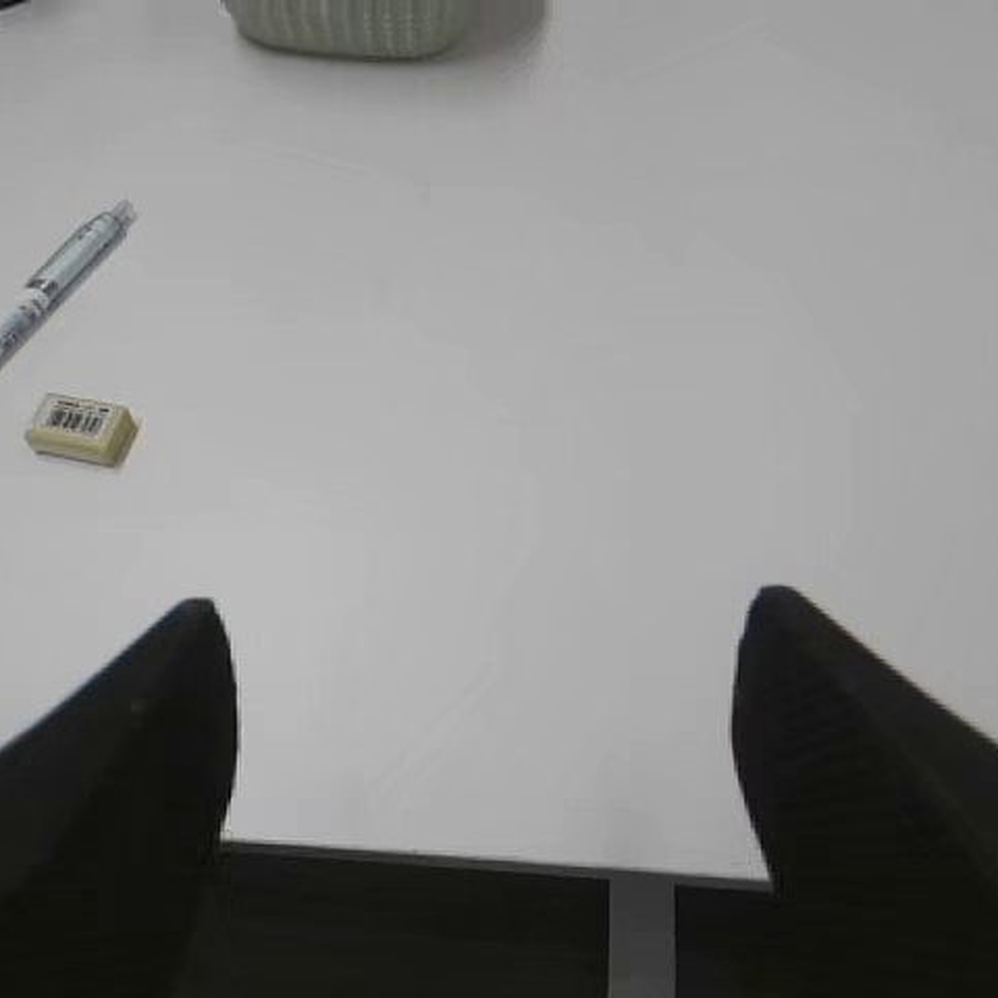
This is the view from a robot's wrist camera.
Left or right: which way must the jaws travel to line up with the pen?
Going by the photo, left.
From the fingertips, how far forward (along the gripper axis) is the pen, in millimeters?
301 mm along the approach axis.
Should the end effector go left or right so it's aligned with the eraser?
Left, as far as I can tell.
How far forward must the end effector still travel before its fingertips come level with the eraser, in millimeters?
It's 256 mm.
